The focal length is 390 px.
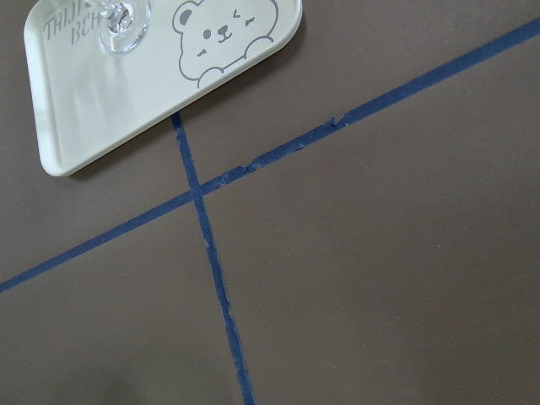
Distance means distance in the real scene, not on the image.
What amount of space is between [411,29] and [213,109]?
0.166 metres

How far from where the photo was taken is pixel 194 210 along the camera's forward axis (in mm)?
333

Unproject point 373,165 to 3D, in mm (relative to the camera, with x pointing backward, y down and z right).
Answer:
(-272, -25, 71)

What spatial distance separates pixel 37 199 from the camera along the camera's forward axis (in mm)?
428

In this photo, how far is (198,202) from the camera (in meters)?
0.332

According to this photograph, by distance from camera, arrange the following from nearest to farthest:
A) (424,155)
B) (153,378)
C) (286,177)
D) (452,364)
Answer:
1. (452,364)
2. (424,155)
3. (286,177)
4. (153,378)

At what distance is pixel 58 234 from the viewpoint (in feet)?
1.330

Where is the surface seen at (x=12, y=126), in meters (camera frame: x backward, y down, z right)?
(-0.467, -0.089, -0.311)

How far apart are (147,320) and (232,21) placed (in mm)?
270

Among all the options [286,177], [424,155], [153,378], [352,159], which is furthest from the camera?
[153,378]

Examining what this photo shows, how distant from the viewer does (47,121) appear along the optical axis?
1.398 feet

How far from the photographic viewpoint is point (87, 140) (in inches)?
15.74

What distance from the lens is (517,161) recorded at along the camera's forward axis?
0.234 metres

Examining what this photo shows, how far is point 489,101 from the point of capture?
0.245 metres

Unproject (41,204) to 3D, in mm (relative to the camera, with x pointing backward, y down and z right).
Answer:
(-423, 4, -249)

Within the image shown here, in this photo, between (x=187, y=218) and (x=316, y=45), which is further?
(x=187, y=218)

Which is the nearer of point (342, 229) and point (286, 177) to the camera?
point (342, 229)

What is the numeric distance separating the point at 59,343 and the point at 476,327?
0.370m

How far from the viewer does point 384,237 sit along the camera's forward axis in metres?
0.262

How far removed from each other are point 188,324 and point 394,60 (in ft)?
0.845

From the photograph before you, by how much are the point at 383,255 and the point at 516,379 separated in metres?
0.100

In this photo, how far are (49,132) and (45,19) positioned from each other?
148 millimetres

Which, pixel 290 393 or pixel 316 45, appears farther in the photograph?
pixel 316 45
